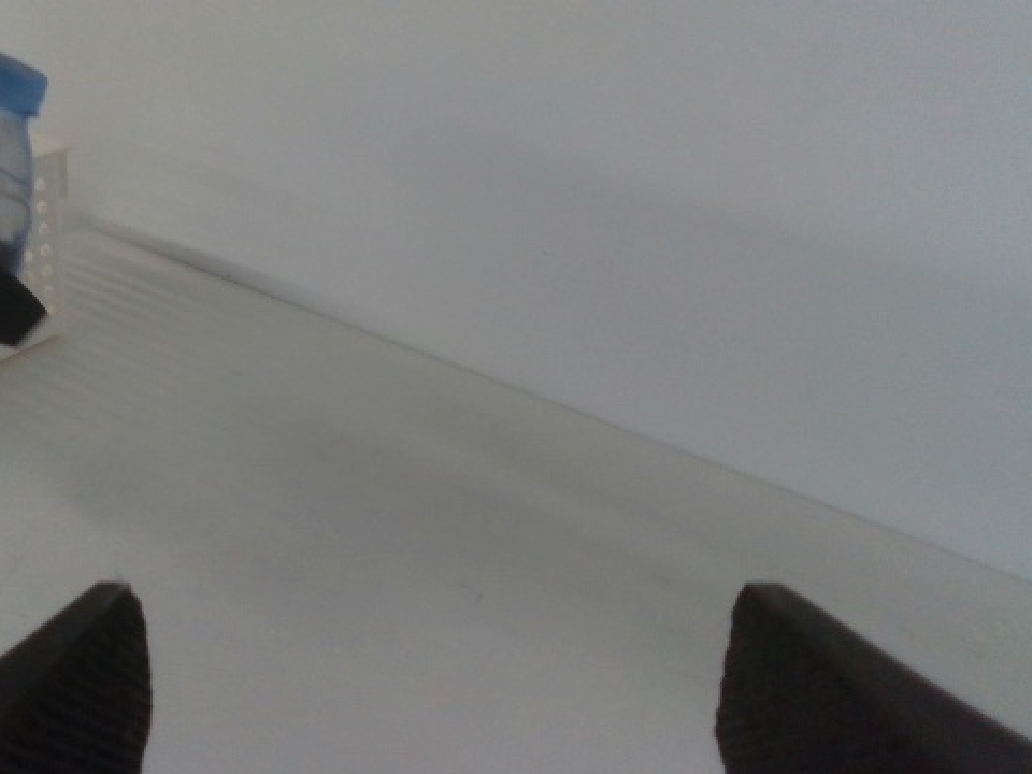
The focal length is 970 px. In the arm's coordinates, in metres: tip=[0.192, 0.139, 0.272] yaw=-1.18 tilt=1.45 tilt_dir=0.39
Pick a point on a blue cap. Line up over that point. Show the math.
Blue cap: at (7, 82)
Where the gripper would land: below the picture
Error right in the picture ≈ -0.174 m
Error up in the picture ≈ 0.339 m
Picture right, in the arm's axes = (cos(yaw), sin(yaw)) = (cos(-1.18), sin(-1.18)) = (0.381, -0.925)
Picture up, in the arm's axes = (-sin(yaw), cos(yaw)) = (0.925, 0.381)
Move = error right · picture right + error up · picture up = -0.174 · (0.381, -0.925) + 0.339 · (0.925, 0.381) = (0.247, 0.290) m
Target = tip + move = (0.192, 0.139) + (0.247, 0.290) = (0.439, 0.429) m
Length of the move = √(0.247² + 0.290²) = 0.381 m
Lined up before the move (within 0.02 m)? 0.381 ≥ 0.02, so no
